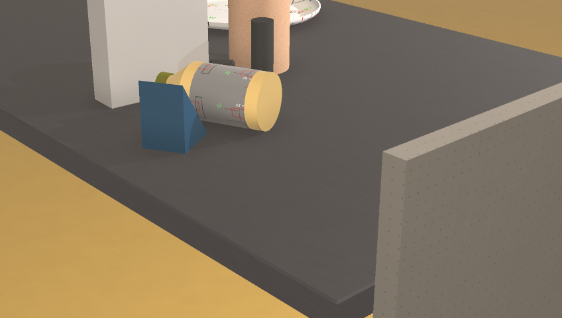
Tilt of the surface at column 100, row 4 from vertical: 0 deg
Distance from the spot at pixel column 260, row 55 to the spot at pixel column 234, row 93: 6.5 inches
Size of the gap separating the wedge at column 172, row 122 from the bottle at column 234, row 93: 0.7 inches
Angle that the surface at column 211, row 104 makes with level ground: 89 deg
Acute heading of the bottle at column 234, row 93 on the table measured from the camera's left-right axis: 24 deg
